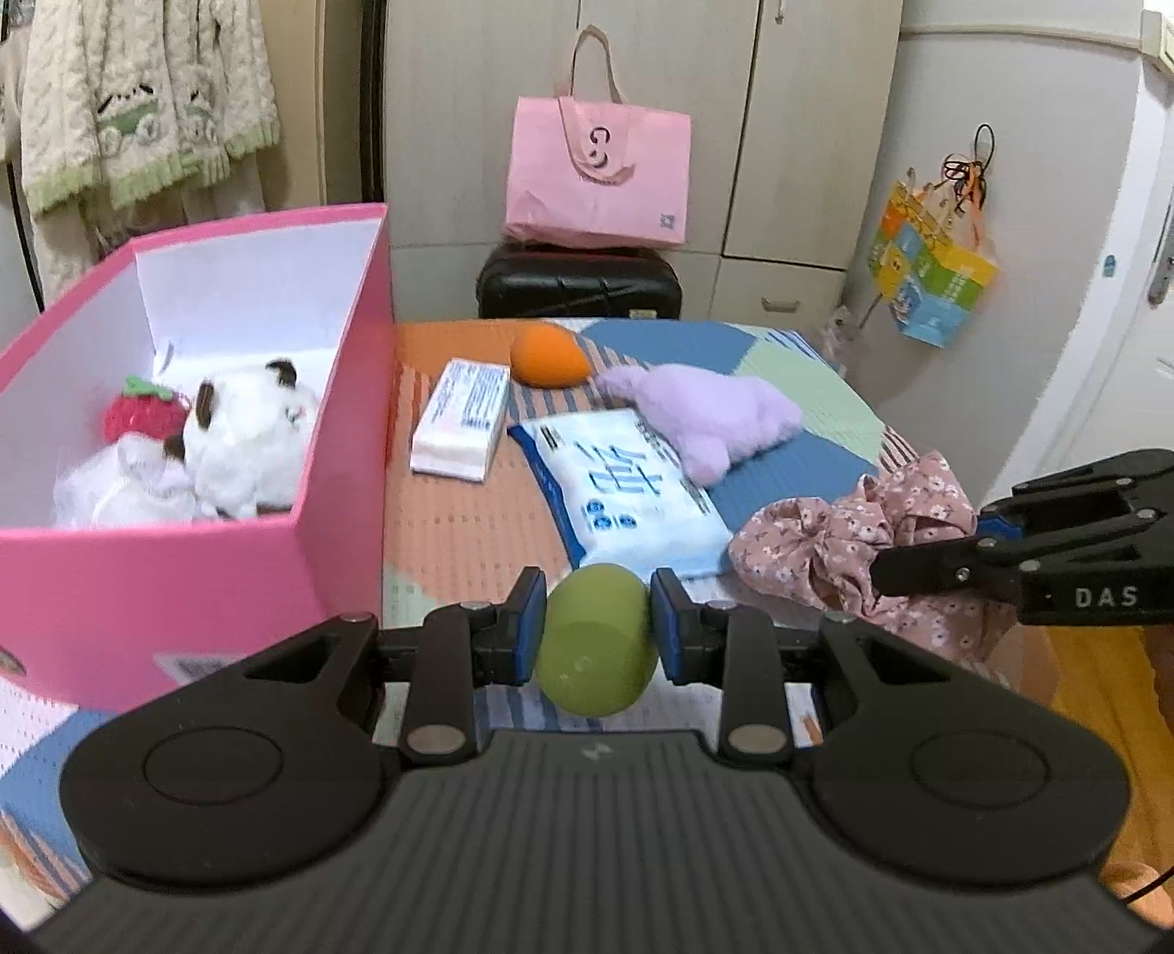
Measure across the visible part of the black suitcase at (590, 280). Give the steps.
Real size: about 34.0 cm
Endpoints: (478, 280), (677, 280)
Size in the image = 677 - 478 = 199 px
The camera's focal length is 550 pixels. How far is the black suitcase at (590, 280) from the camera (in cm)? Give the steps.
Depth = focal length * real size / size in the image = 550 * 34.0 / 199 = 94.0 cm
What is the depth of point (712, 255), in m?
1.09
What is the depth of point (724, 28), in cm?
78.4
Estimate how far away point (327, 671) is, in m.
0.07
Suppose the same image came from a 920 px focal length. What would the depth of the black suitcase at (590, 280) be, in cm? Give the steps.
Depth = focal length * real size / size in the image = 920 * 34.0 / 199 = 157.2 cm
